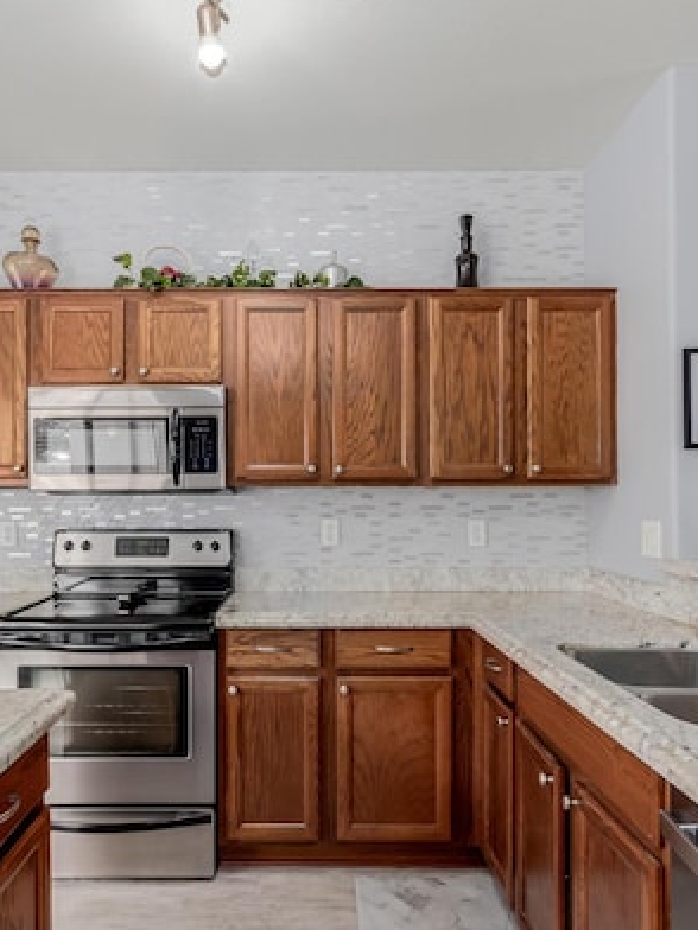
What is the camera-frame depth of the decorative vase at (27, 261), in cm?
302.9
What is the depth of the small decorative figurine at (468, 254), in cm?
309.5
